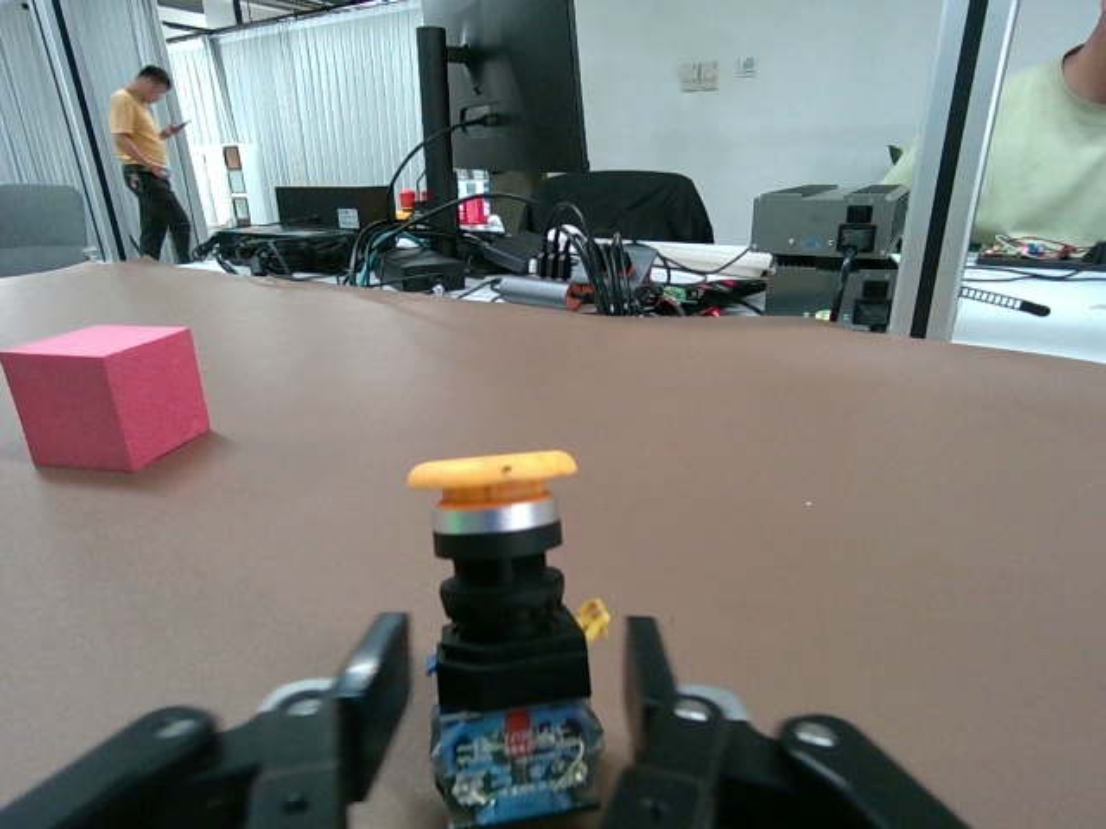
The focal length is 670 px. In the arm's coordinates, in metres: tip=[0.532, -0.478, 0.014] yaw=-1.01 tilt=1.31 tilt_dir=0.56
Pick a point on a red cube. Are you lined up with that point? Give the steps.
Red cube: pixel (109, 396)
Spot straight below the gripper: (516, 675)
Error right in the picture ≈ -0.198 m
Error up in the picture ≈ 0.164 m
Picture right, in the arm's axes = (cos(yaw), sin(yaw)) = (cos(-1.01), sin(-1.01)) = (0.532, -0.847)
Picture up, in the arm's axes = (-sin(yaw), cos(yaw)) = (0.847, 0.532)
Move = error right × picture right + error up × picture up = -0.198 × (0.532, -0.847) + 0.164 × (0.847, 0.532) = (0.034, 0.255) m
Target = tip + move = (0.532, -0.478) + (0.034, 0.255) = (0.566, -0.223) m
Distance to move = √(0.034² + 0.255²) = 0.257 m
Lined up (within 0.02 m)? 0.257 ≥ 0.02, so no
